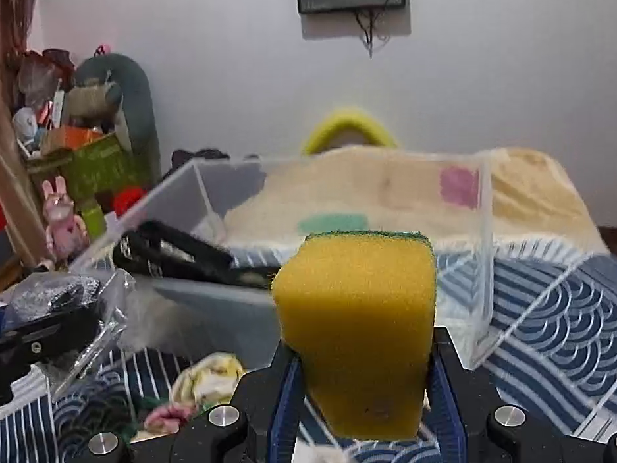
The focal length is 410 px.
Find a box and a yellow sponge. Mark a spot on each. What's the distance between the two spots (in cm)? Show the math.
Box: pixel (433, 192), depth ≈ 75.6 cm
Yellow sponge: pixel (353, 296), depth ≈ 9.5 cm
Difference across the image ≈ 17.5 cm
Depth difference = 75.6 - 9.5 = 66.1 cm
Total distance = √(difference across the image² + depth difference²) = √(17.5² + 66.1²) = 68.4 cm
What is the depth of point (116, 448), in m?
0.063
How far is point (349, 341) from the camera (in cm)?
10.0
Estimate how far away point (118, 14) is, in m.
1.424
